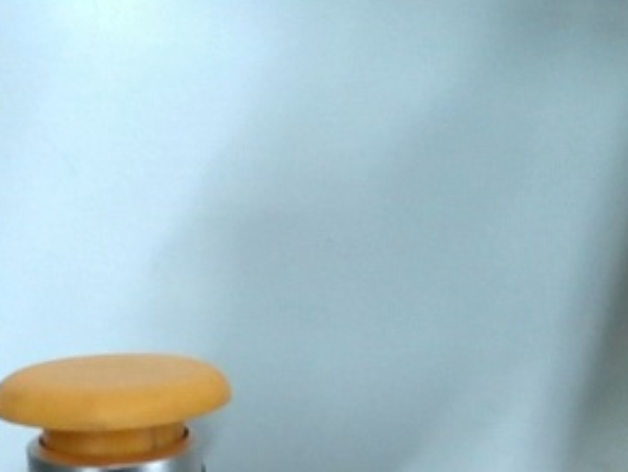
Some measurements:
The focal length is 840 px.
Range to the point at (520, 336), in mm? 215 mm
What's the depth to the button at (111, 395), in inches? 5.0 in
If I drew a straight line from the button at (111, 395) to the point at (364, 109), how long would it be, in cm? 10.5 cm
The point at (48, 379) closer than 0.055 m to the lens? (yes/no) No
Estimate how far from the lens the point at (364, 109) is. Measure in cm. 20.6 cm
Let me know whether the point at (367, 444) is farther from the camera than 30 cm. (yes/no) No
